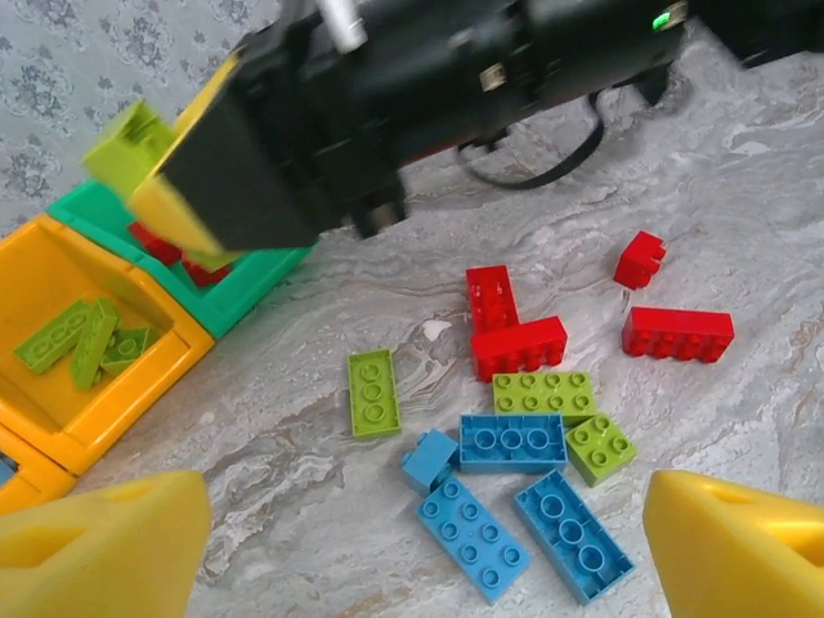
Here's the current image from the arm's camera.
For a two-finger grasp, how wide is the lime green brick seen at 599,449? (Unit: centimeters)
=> 3.6 cm
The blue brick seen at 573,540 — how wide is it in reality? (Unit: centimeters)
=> 3.4 cm
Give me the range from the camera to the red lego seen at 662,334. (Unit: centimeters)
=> 33.8 cm
